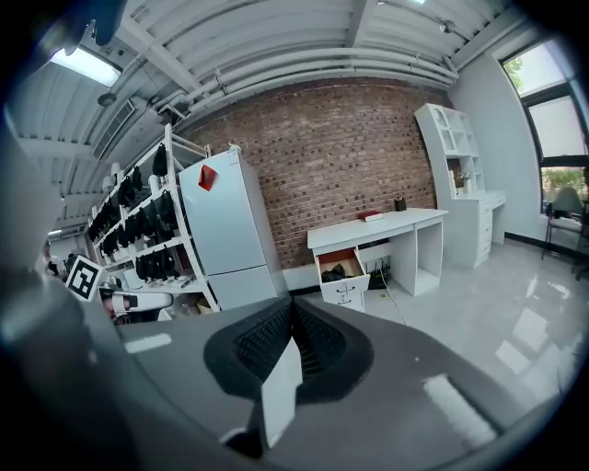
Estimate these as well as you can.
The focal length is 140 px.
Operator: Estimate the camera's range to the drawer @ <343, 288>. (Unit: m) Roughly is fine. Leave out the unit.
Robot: 0.80
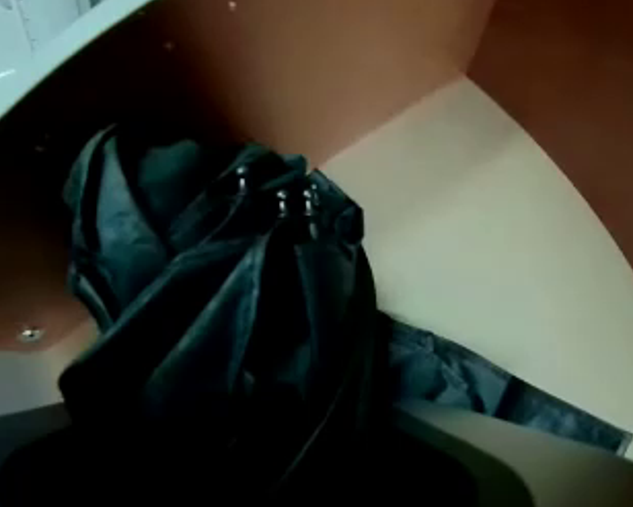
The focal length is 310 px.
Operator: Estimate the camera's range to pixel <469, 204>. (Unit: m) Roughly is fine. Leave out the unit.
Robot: 0.15
